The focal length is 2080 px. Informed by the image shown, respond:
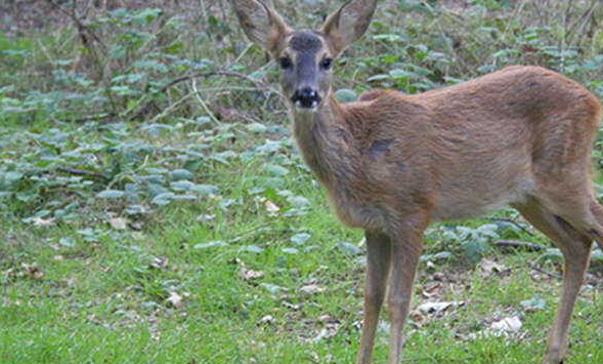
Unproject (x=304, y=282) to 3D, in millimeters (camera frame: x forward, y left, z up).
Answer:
(11019, -16, -532)

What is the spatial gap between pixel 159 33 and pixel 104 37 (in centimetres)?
122

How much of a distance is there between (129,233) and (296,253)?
1265 millimetres

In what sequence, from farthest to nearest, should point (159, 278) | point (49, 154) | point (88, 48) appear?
1. point (88, 48)
2. point (49, 154)
3. point (159, 278)

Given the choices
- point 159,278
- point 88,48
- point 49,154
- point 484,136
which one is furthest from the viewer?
point 88,48

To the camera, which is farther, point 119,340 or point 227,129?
point 227,129

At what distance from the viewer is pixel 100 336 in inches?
369

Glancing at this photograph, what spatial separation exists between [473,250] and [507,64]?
4.45 m

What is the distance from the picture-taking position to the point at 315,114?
8.71 metres

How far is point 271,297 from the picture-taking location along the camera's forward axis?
418 inches

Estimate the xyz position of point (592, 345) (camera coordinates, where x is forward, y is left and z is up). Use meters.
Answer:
(9.23, -1.29, -0.72)

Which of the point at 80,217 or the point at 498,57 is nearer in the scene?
the point at 80,217

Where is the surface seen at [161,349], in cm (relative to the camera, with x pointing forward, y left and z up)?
(911, 62, -73)

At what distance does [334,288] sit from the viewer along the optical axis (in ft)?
35.3

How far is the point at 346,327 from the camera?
9.98m

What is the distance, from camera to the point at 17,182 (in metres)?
13.3

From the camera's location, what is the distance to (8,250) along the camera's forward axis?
1197cm

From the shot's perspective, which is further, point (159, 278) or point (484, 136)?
point (159, 278)

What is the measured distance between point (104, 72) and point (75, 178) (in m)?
4.42

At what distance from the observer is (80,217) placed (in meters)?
12.7

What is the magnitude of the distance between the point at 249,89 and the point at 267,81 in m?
0.49

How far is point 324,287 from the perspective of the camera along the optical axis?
1084 centimetres

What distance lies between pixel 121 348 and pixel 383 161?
1.45m
